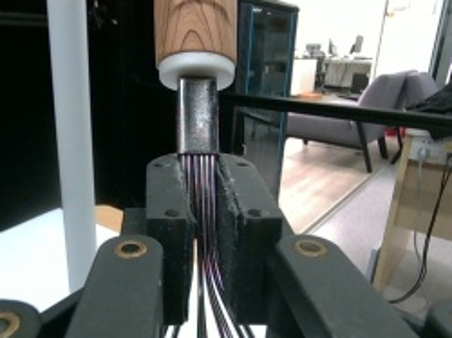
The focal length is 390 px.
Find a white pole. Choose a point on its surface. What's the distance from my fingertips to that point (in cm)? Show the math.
Where the fingertips would meet: pixel (205, 207), depth ≈ 11.2 cm
White pole: pixel (75, 214), depth ≈ 23.1 cm
Ahead = object depth - fingertip depth = 23.1 - 11.2 = 11.9 cm
Right of the fingertips ≈ -6.7 cm
Down from the fingertips ≈ 1.3 cm
Straight-line distance = √(ahead² + right² + down²) = √(11.9² + (-6.7)² + 1.3²) = 13.7 cm
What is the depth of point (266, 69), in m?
1.87
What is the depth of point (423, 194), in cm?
136.6
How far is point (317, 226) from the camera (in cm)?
219.3
